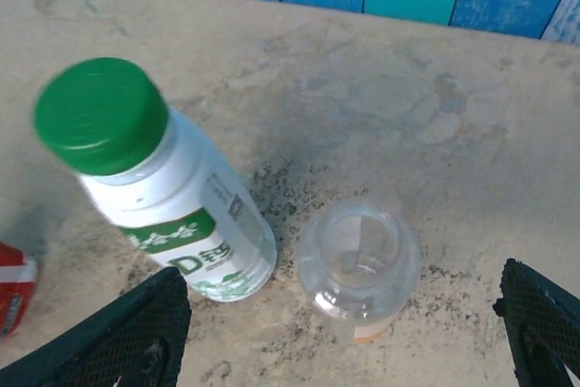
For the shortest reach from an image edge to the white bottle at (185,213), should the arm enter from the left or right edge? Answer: left
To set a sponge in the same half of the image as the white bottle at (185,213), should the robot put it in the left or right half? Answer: left
